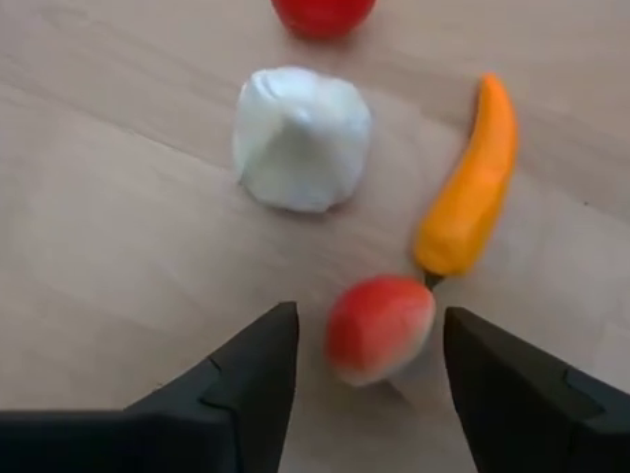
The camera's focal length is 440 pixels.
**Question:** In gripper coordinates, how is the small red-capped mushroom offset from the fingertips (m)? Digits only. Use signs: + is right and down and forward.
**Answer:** +0.000, -0.005, -0.007

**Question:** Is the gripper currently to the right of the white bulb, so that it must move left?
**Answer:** yes

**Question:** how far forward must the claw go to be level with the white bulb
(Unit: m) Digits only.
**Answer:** 0.006

